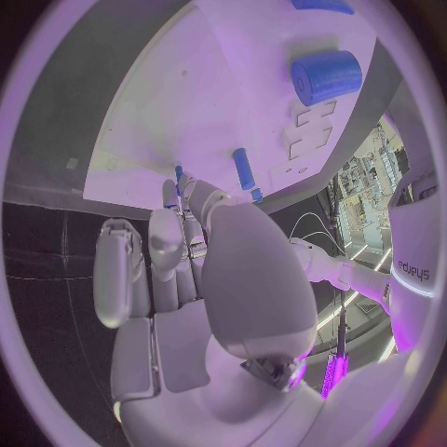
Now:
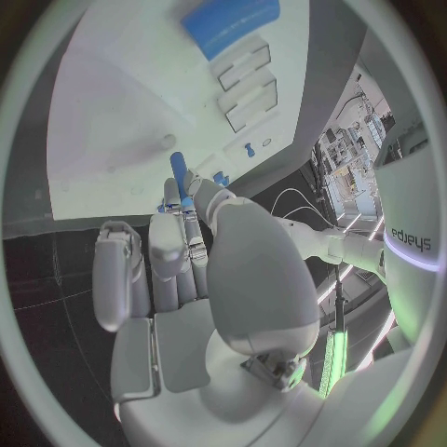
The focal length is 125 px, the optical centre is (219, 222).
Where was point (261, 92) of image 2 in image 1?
[319, 134]
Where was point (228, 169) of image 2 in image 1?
[265, 186]
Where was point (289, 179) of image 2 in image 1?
[307, 202]
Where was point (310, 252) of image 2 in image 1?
[323, 276]
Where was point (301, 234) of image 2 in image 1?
[317, 257]
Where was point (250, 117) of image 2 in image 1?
[304, 151]
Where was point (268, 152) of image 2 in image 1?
[299, 177]
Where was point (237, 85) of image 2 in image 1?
[305, 124]
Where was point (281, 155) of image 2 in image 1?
[307, 181]
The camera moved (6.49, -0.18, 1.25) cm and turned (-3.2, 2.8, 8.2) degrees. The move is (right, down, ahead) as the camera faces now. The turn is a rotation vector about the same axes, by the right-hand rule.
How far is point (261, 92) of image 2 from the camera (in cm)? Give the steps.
Same point in image 1: (319, 134)
Lens distortion: too large to triangulate
Depth by eye ~ 10.7 cm
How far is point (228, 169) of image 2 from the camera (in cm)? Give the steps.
Same point in image 1: (265, 186)
Lens distortion: too large to triangulate
Depth by eye ~ 27.7 cm
